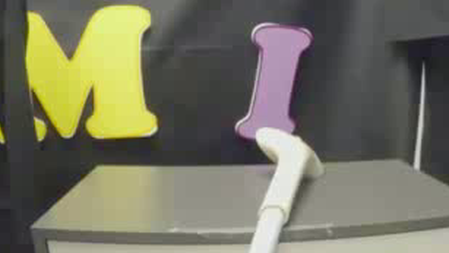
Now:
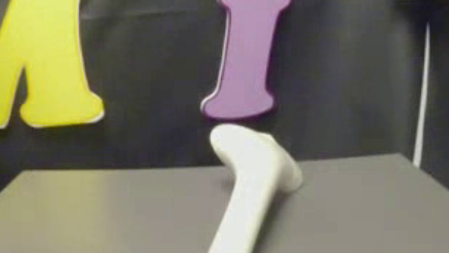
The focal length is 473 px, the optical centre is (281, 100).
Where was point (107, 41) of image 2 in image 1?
[162, 70]
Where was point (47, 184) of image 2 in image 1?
[116, 175]
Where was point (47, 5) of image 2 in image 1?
[114, 37]
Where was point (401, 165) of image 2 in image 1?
[403, 167]
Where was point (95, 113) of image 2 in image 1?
[150, 128]
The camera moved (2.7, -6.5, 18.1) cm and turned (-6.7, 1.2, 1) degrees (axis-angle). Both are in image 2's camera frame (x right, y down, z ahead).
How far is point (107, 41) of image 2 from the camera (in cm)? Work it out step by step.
In image 1: (162, 70)
Lens distortion: too large to triangulate
Depth: about 77.9 cm
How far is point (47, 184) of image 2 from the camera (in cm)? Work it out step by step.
In image 1: (116, 175)
Lens distortion: too large to triangulate
Depth: about 51.6 cm
